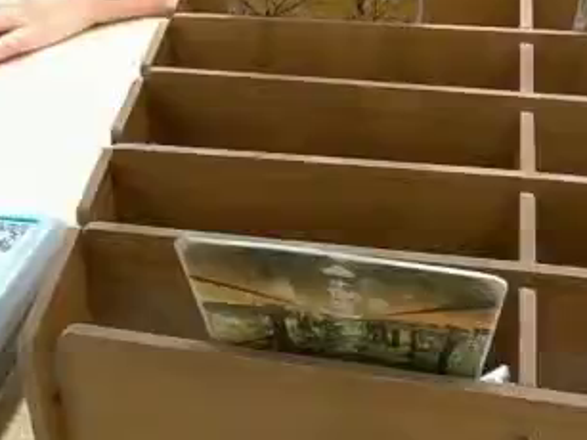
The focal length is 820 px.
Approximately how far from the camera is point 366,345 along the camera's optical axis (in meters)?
0.146

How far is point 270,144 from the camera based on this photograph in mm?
207

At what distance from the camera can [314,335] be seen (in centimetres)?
14.8

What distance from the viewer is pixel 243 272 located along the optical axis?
13.4 cm

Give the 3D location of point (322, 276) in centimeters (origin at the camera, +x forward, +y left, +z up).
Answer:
(13.0, -0.4, -0.9)

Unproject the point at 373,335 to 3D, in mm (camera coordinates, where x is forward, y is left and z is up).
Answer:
(143, -14, -20)

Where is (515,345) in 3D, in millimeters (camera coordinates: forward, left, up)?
(154, -40, -23)

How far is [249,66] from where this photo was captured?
0.719 ft

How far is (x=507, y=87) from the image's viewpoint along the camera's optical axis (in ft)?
0.687

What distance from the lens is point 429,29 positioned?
20.7cm

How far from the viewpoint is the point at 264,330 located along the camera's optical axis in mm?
149

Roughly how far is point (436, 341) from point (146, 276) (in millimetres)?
68

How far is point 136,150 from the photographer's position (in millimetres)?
186
